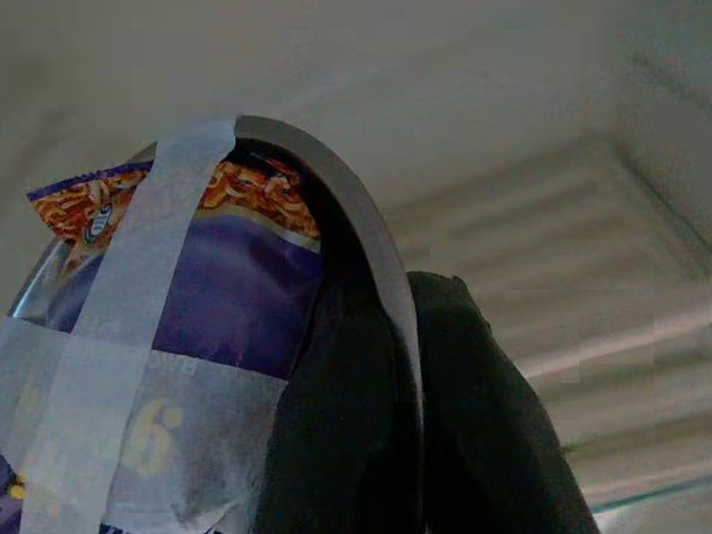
Prompt: Find a purple snack packet and give the pixel. (Use absent if it's out of view.)
Response: [215, 318]

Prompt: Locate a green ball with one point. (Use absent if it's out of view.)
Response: absent

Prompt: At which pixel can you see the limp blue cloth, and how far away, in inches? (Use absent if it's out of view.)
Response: absent

